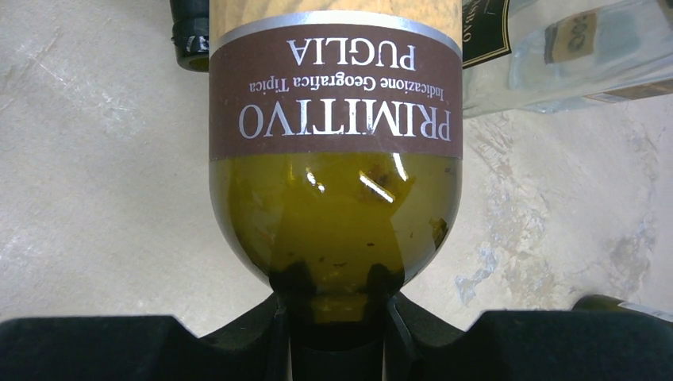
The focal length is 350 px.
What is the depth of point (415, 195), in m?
0.08
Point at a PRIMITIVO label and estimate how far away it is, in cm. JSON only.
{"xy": [337, 81], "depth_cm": 6.9}
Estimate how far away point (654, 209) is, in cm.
43.7
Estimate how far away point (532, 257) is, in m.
0.36
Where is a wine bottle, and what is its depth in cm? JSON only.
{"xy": [337, 119], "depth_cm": 7.0}
